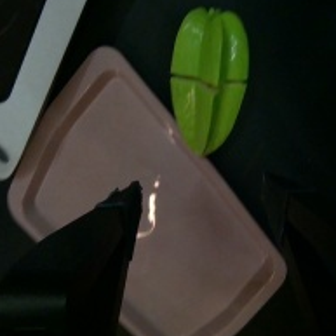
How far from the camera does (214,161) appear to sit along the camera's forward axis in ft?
0.679

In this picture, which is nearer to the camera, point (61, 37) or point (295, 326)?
point (61, 37)

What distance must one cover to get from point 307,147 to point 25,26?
192 mm

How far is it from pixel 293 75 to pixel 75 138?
164mm

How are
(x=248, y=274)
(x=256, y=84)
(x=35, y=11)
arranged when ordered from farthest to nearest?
(x=248, y=274) → (x=256, y=84) → (x=35, y=11)

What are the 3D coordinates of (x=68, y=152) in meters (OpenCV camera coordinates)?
(-0.077, -0.009, 0.219)

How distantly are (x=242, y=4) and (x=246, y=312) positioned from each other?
0.188 m

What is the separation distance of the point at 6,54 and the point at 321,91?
20.1 centimetres

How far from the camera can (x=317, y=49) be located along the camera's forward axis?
17.4 centimetres

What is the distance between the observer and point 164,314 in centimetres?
25.5

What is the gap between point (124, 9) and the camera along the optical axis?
0.606ft

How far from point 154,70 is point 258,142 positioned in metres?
0.086

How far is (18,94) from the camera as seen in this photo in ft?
0.556

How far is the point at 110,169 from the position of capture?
220mm

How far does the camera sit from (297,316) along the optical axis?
23.7 cm

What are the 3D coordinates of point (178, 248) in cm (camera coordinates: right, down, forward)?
(0.9, 5.1, 23.2)

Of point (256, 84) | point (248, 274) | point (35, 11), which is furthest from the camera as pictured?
point (248, 274)

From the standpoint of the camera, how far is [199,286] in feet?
0.792

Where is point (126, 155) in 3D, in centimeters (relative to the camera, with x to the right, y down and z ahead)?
(-3.2, -0.7, 21.4)

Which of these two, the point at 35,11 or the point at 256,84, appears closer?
the point at 35,11

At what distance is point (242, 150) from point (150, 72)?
0.263 feet

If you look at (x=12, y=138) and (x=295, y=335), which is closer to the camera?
(x=12, y=138)

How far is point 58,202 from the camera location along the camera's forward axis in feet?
0.769
